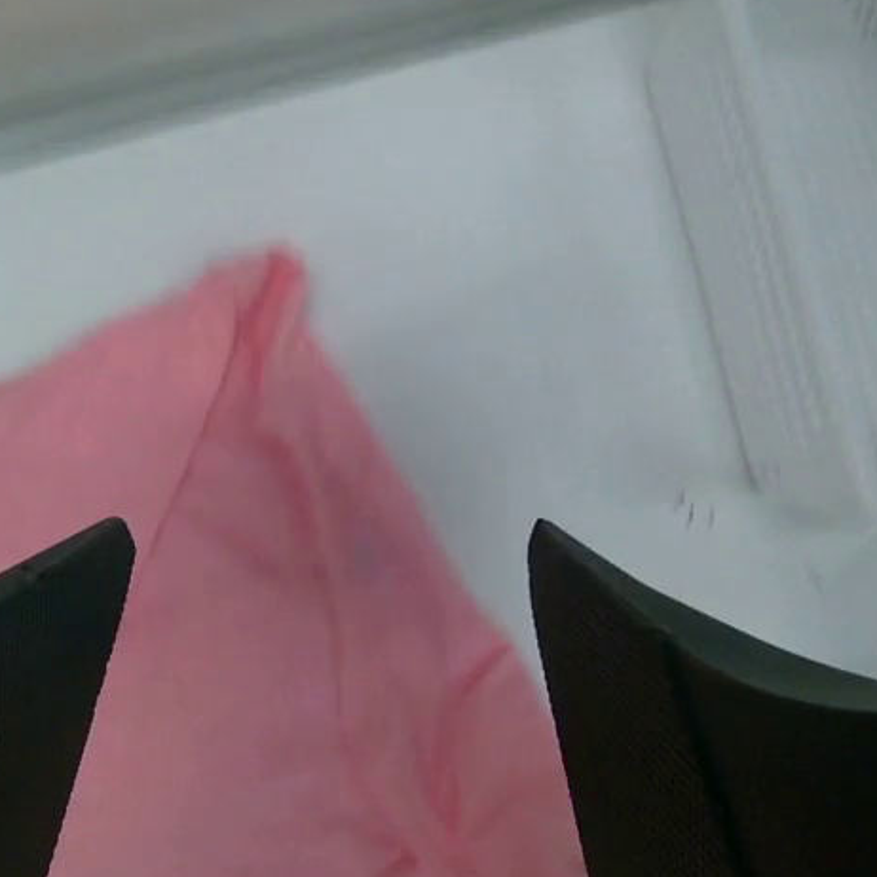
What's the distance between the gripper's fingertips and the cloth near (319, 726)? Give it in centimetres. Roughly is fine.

22 centimeters in a straight line.

